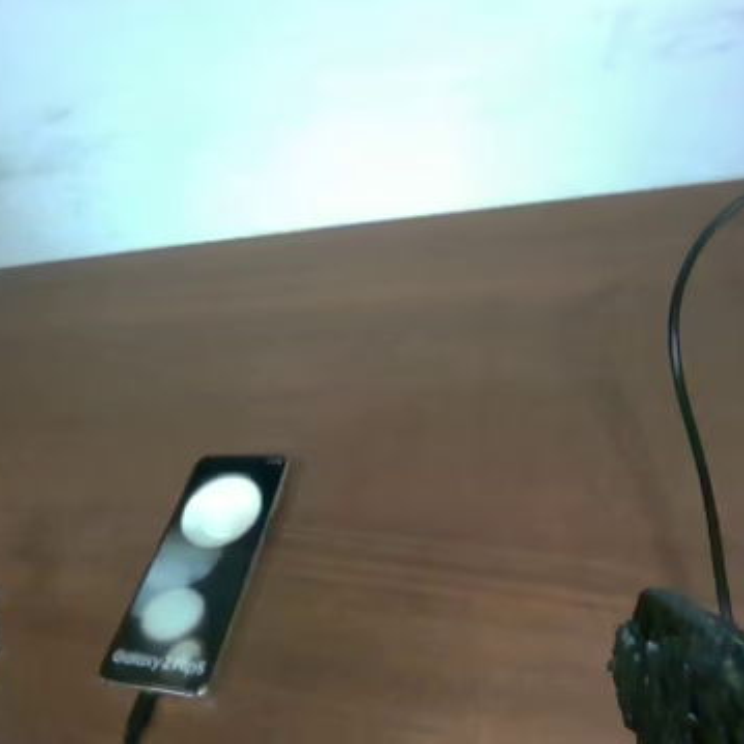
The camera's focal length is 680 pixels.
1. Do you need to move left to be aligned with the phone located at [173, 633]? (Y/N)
Y.
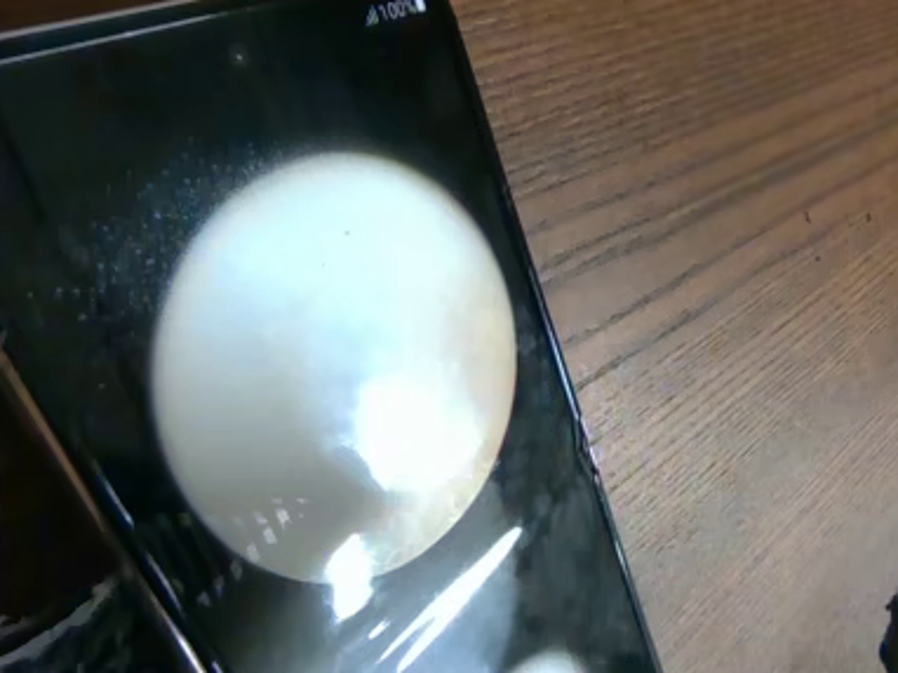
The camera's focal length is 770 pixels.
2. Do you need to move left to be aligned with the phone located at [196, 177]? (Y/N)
Y.
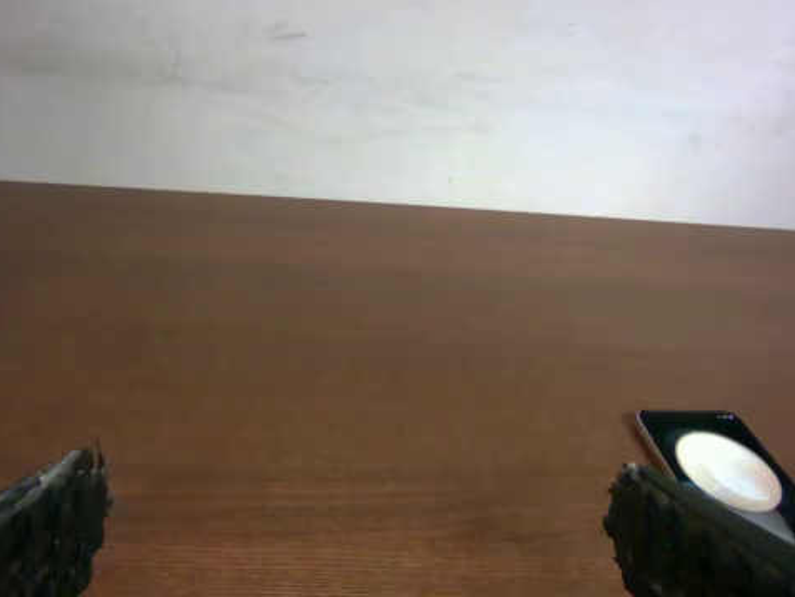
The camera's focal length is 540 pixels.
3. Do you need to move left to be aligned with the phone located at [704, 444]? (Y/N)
N.
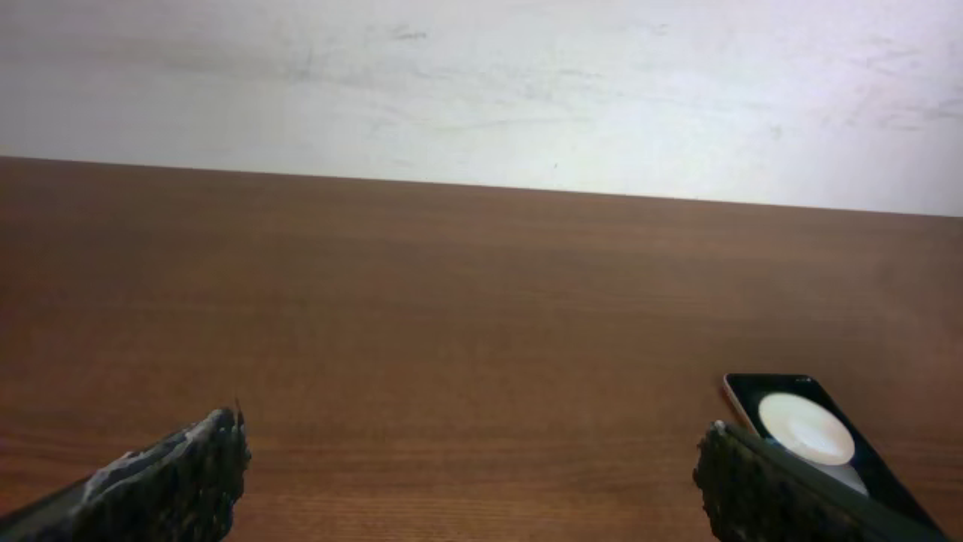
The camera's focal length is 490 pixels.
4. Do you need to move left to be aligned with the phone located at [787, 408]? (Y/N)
N.
